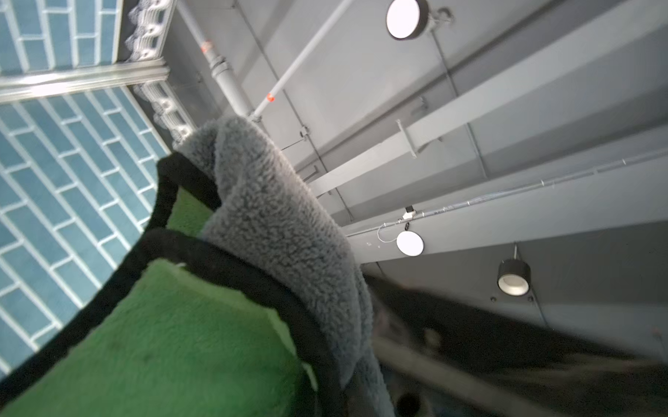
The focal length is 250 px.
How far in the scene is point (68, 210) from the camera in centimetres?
50.6

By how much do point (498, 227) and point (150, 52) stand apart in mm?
1996

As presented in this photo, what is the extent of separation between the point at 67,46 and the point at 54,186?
0.871ft

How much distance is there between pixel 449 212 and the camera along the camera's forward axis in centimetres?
185.6

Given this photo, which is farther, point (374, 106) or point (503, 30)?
point (374, 106)

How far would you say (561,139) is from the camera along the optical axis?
1618 millimetres

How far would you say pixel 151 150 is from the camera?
649 millimetres

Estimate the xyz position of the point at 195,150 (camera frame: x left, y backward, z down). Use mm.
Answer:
(40, -71, -15)

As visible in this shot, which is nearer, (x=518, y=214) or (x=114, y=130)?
(x=114, y=130)

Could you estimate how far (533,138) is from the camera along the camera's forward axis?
169.3 cm

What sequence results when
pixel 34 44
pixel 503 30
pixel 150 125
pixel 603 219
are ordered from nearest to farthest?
pixel 34 44 → pixel 150 125 → pixel 603 219 → pixel 503 30

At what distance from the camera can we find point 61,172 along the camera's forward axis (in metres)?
0.511

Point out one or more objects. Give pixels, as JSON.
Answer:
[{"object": "cloth", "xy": [176, 328]}]

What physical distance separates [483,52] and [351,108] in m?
1.005

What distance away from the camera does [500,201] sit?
1642 millimetres

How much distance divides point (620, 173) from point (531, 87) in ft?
1.956

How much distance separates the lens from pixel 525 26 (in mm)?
1536

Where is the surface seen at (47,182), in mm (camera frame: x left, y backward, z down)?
(576, -492, -49)
